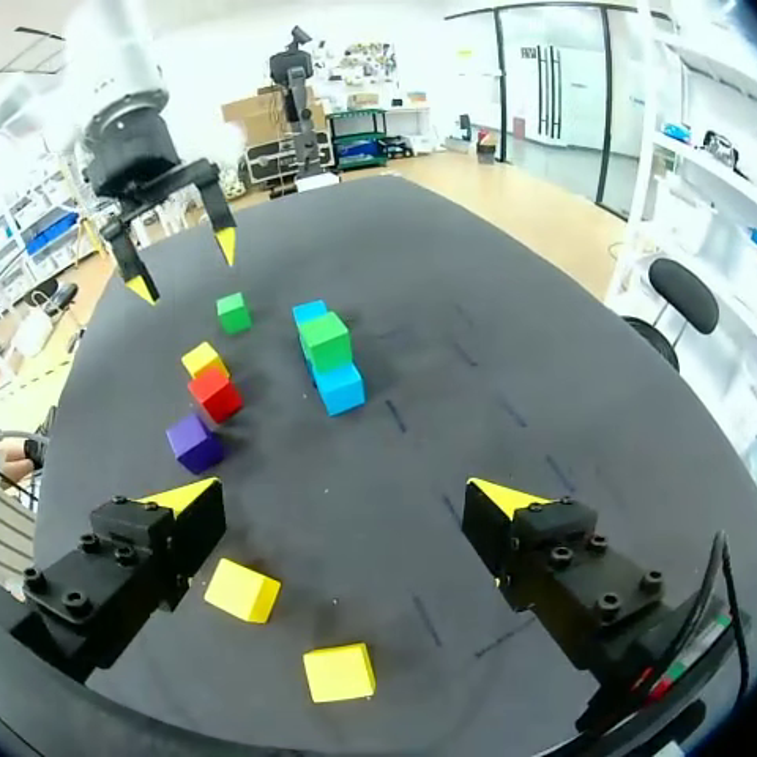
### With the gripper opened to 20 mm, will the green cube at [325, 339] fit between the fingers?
No.

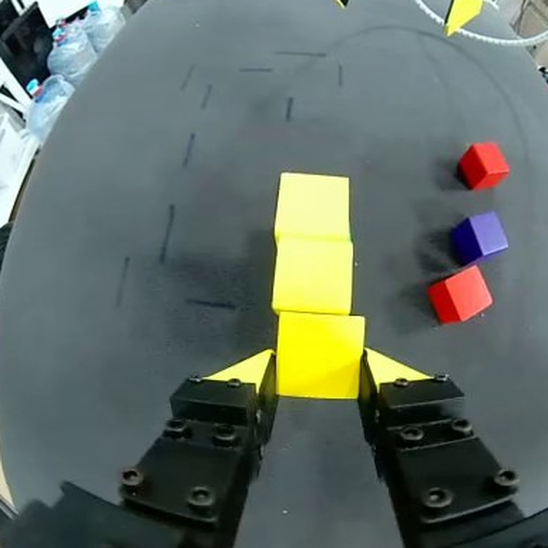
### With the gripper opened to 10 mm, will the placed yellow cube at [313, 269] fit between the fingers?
No.

